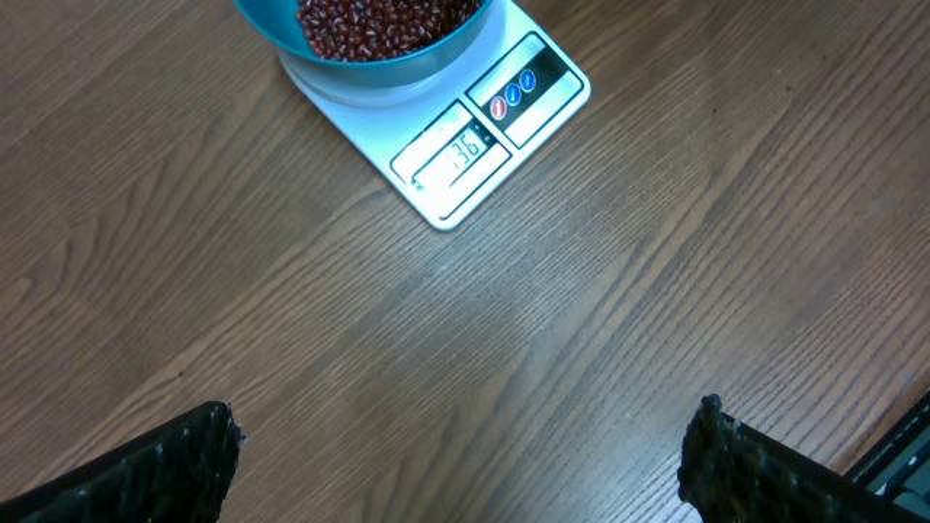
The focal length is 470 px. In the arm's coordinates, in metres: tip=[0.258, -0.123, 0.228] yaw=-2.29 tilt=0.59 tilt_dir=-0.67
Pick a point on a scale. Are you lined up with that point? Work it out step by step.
Scale: at (446, 131)
Going straight down, the gripper lands at: (475, 357)
Gap right in the picture ≈ -0.020 m
Gap up in the picture ≈ 0.155 m
Picture right, in the arm's axes = (cos(yaw), sin(yaw)) = (cos(-2.29), sin(-2.29)) = (-0.659, -0.752)
Picture up, in the arm's axes = (-sin(yaw), cos(yaw)) = (0.752, -0.659)
Move = gap right × picture right + gap up × picture up = -0.020 × (-0.659, -0.752) + 0.155 × (0.752, -0.659) = (0.130, -0.087) m
Goal = tip + move = (0.258, -0.123) + (0.130, -0.087) = (0.388, -0.210) m
Length of the move = √(0.130² + (-0.087)²) = 0.156 m
Lined up (within 0.02 m)? 0.156 ≥ 0.02, so no
